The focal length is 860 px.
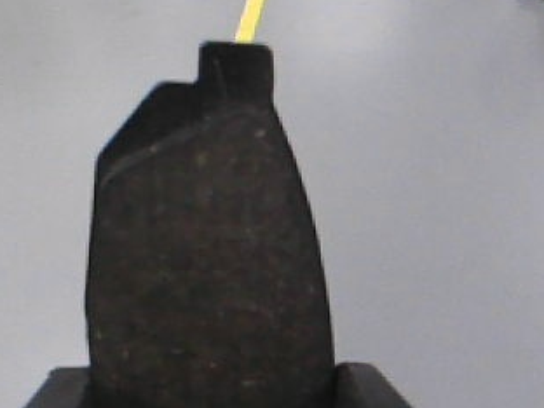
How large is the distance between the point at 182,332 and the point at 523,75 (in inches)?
90.48

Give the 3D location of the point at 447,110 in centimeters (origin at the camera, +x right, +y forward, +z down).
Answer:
(43.4, 218.6, -23.3)

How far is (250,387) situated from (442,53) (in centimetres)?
240.8

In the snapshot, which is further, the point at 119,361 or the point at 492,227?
the point at 492,227

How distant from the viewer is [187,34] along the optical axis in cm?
267.3

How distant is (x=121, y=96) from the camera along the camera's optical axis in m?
2.365

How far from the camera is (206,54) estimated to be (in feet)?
0.525

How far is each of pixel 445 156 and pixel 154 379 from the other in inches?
76.41

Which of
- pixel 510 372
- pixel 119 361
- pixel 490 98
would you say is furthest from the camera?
pixel 490 98

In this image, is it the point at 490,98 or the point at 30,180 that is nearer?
the point at 30,180

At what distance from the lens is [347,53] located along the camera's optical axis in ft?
8.169

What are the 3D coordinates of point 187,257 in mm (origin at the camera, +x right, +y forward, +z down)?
(-13, 130, 8)

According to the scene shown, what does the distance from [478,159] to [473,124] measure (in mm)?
157

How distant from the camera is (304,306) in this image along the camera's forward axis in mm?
130

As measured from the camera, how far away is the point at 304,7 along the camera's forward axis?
278.1 centimetres

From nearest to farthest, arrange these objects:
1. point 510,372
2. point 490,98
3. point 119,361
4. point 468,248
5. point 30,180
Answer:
point 119,361 → point 510,372 → point 468,248 → point 30,180 → point 490,98

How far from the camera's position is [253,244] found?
13.1cm

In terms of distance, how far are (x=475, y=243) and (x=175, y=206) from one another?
1671 mm

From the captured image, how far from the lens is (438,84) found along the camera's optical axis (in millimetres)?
2298

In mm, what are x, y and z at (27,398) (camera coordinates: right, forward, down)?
(-426, 1469, 339)

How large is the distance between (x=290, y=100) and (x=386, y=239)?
63.2 cm

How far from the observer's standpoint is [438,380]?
57.41 inches

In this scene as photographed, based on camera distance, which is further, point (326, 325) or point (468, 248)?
point (468, 248)
